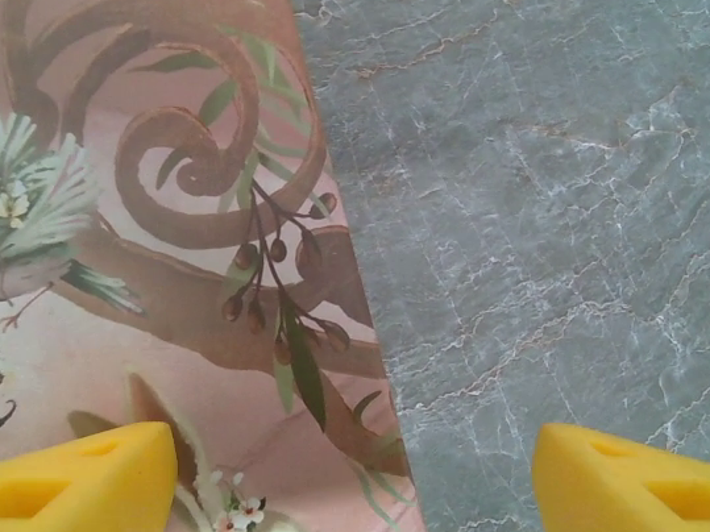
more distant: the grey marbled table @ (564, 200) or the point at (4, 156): The grey marbled table @ (564, 200).
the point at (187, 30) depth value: 96 mm.
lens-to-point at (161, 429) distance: 89 mm.
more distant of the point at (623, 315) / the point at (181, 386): The point at (623, 315).
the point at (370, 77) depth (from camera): 191 mm.
